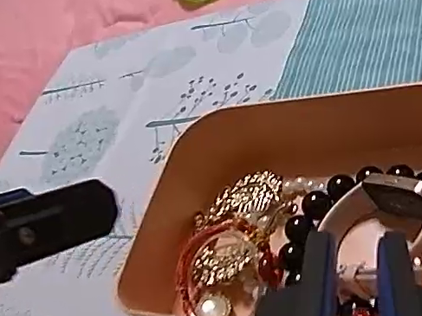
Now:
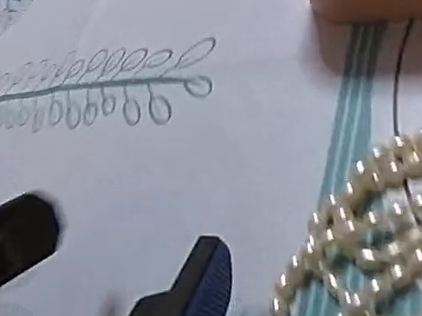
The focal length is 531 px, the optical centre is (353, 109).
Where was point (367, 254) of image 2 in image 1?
out of view
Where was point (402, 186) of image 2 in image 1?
out of view
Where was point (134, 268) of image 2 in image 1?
out of view
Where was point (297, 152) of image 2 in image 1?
out of view
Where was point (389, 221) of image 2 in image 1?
out of view
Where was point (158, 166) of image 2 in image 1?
out of view
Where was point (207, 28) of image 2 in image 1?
out of view
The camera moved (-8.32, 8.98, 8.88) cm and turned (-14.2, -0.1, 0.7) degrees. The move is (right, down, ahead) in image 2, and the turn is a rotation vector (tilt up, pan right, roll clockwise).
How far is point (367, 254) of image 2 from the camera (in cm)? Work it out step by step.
In image 1: out of view, so can't triangulate
Depth by eye ≈ 13.2 cm
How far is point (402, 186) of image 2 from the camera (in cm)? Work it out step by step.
In image 1: out of view, so can't triangulate
Depth by eye ≈ 14.2 cm
